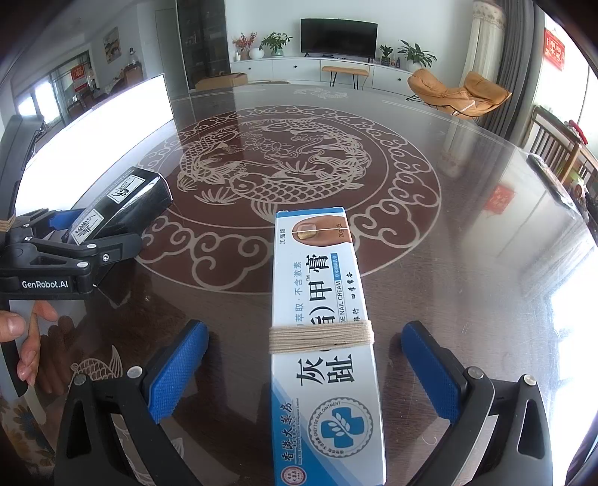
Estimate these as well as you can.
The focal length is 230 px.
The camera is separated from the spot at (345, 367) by 0.077 meters.
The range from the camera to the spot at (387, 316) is 0.122 meters.
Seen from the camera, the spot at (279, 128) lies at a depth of 0.276 meters.
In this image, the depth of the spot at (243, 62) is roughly 2.116 meters.
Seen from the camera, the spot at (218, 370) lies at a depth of 0.104 meters.
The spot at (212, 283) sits 0.136 meters from the camera.
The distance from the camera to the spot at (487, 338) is 0.108 meters.
